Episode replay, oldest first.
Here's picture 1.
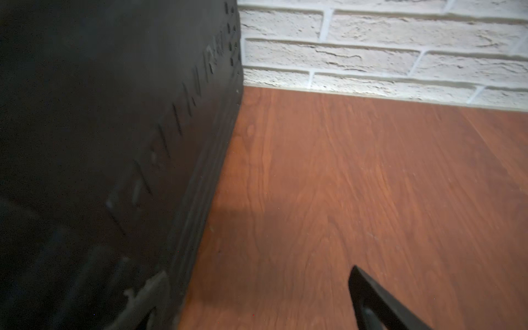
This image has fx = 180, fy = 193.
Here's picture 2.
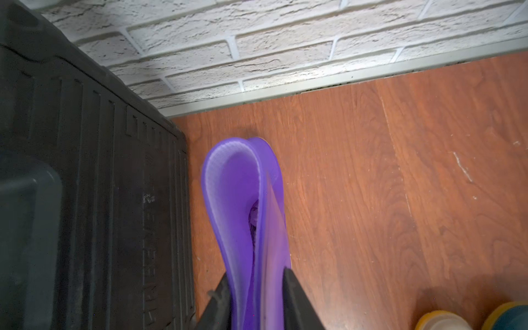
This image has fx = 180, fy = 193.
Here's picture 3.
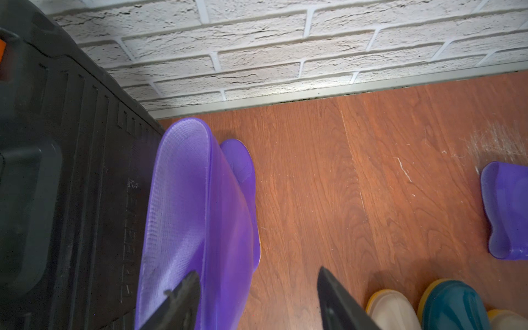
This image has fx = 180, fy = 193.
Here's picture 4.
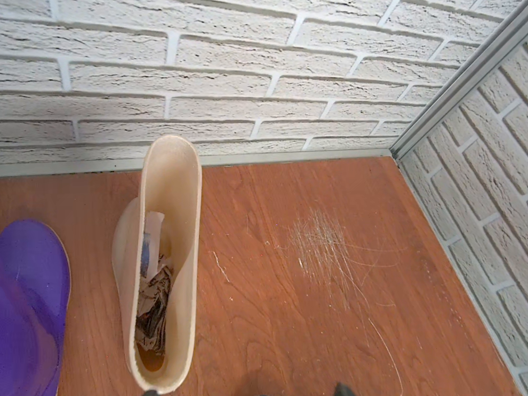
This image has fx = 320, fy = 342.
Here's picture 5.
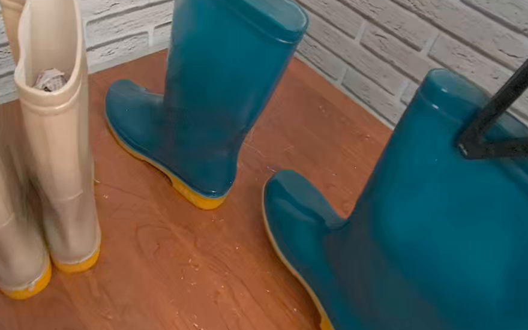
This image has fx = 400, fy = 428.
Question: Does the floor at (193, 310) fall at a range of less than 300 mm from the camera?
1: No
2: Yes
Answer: 1

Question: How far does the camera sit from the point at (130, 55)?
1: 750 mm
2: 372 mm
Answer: 1

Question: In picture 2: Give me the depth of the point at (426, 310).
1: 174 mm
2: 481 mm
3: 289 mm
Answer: 3

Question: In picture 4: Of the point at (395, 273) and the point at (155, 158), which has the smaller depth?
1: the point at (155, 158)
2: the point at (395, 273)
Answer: 1

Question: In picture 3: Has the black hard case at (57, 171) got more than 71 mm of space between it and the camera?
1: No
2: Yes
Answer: 2

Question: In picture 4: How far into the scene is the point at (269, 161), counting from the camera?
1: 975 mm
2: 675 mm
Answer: 2

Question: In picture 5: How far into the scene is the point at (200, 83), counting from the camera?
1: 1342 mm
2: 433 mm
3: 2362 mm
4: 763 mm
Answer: 2

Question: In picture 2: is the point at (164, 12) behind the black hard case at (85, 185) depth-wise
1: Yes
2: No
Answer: 1

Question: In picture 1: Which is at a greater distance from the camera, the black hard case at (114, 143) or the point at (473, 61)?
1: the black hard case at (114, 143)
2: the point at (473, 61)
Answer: 2

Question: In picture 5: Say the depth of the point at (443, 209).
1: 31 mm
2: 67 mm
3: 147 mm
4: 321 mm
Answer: 4

